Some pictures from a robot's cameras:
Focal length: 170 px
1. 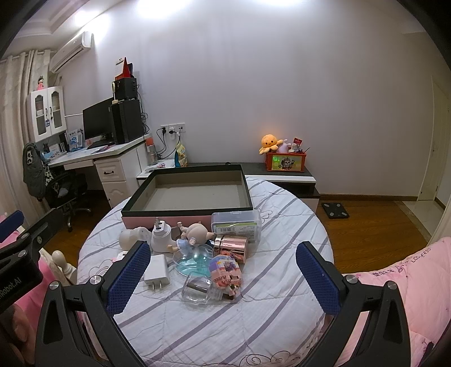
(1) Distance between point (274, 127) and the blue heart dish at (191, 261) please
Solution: 142.6 cm
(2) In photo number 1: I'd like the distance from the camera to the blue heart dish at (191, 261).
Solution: 28.7 cm
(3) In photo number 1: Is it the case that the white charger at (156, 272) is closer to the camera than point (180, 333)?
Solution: no
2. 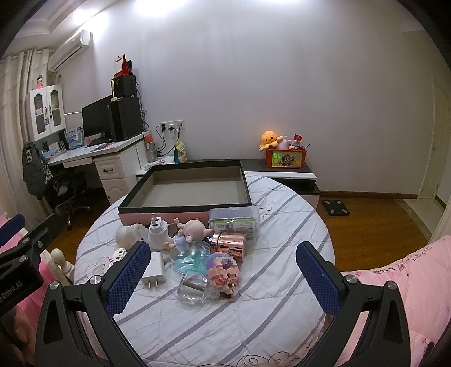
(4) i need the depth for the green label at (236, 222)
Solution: 29.1 cm
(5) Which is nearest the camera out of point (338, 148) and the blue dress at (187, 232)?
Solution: the blue dress at (187, 232)
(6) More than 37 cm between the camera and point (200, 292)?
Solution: no
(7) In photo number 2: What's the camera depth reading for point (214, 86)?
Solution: 129.0 cm
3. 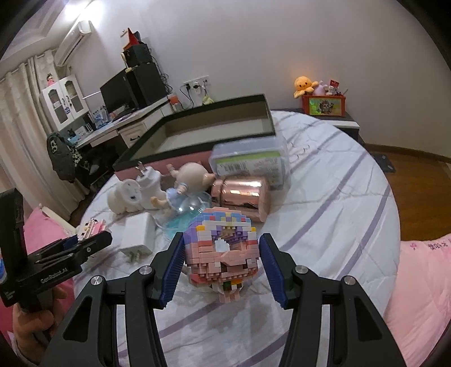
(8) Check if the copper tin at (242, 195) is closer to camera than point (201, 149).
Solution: yes
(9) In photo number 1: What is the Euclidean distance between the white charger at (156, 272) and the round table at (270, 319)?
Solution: 18.4 cm
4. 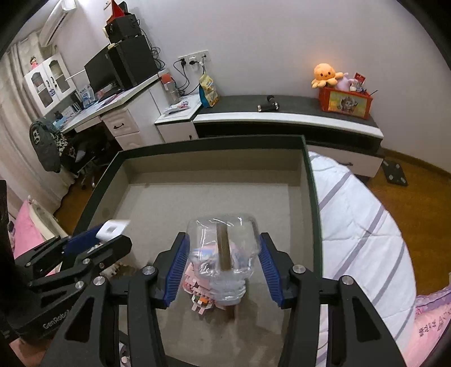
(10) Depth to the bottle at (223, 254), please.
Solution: 9.2 cm
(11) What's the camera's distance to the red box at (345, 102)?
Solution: 71.5 cm
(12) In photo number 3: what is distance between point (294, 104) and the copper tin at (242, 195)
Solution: 140.5 cm
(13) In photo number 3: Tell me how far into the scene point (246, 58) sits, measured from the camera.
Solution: 104.7 cm
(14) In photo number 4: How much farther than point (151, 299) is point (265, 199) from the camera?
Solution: 14.0 cm
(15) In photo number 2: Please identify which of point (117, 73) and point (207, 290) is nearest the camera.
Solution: point (207, 290)
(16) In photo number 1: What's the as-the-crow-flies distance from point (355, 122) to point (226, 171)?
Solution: 161.8 cm
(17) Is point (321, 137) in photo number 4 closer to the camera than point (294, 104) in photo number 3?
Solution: yes
